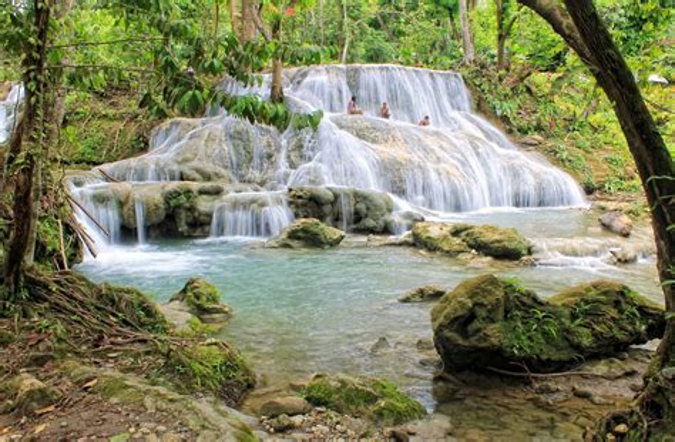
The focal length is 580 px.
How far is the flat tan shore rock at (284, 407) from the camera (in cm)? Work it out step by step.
Endpoints: (258, 410), (311, 406)
True size ≈ 37.9 cm
Apparent size = sqrt((311 - 258)^2 + (410 - 406)^2) = 53 px
Depth = focal length * true size / apparent size = 580 * 37.9 / 53 = 414.8 cm
